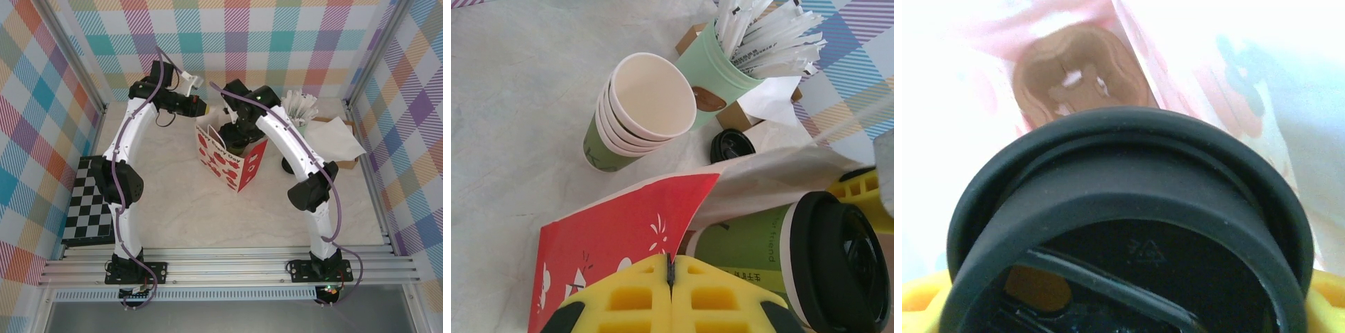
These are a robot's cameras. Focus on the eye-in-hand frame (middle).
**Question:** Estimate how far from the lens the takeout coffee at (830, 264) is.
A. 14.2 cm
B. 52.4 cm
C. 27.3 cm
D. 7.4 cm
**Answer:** A

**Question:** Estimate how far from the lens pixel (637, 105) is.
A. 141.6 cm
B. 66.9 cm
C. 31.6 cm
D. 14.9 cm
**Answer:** C

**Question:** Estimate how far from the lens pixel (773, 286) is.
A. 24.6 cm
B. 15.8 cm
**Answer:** B

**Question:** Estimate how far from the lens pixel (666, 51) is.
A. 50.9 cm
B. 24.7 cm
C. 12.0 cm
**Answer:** A

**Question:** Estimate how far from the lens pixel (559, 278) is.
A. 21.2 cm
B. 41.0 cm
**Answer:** A

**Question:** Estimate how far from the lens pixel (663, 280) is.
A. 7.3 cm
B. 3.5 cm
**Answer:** A

